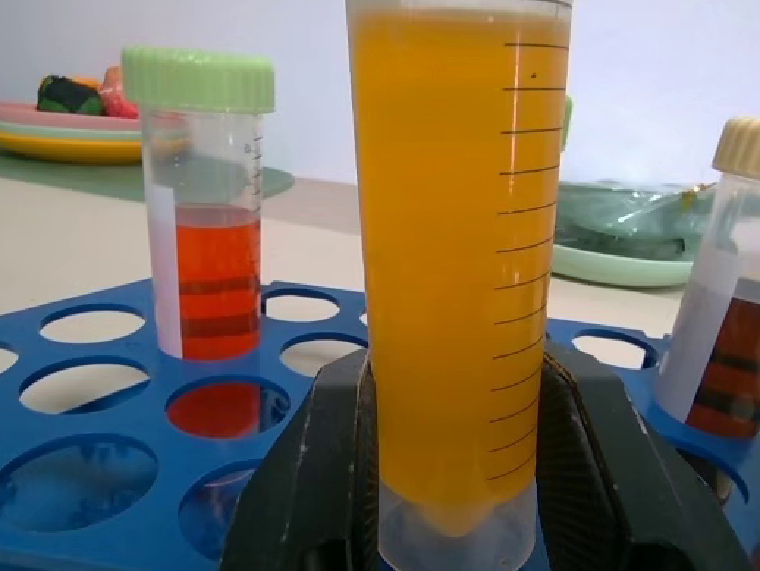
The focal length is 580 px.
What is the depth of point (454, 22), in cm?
6.5
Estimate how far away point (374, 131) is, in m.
0.073
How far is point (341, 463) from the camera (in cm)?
6.5
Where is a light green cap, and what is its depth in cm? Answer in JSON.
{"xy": [170, 79], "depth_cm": 13.9}
